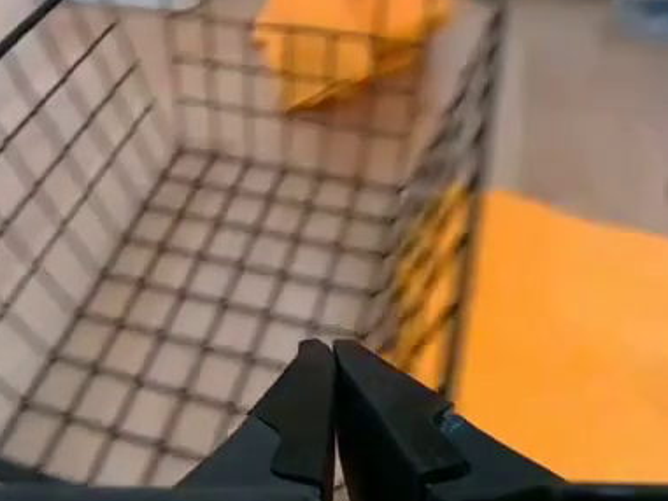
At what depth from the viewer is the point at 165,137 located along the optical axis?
0.405m

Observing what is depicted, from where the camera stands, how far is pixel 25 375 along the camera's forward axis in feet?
0.922

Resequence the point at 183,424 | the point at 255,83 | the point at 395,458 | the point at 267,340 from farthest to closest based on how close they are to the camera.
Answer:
1. the point at 255,83
2. the point at 267,340
3. the point at 183,424
4. the point at 395,458

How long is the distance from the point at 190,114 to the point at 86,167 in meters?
0.087

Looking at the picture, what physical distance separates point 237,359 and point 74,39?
356mm

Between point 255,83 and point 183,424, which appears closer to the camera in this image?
point 183,424

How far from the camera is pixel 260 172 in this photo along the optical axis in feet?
1.269

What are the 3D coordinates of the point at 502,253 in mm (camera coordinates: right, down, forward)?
(87, 2, 310)

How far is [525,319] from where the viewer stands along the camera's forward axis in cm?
29.0

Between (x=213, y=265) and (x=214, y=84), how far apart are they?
18.0 cm

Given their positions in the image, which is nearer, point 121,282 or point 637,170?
point 121,282

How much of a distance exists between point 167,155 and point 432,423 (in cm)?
35.8

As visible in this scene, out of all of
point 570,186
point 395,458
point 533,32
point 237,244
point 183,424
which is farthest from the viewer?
point 533,32

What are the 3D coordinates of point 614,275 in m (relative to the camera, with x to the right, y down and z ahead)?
(0.142, 0.013, 0.305)

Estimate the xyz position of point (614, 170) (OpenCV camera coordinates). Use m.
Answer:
(0.187, -0.053, 0.405)

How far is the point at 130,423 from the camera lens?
0.881 ft

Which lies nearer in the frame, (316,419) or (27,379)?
(316,419)

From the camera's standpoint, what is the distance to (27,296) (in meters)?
0.312

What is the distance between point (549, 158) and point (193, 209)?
245 millimetres

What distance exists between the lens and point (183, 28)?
498 millimetres

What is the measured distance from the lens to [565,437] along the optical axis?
10.27 inches

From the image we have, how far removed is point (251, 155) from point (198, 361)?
0.535ft

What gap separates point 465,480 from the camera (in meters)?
0.059
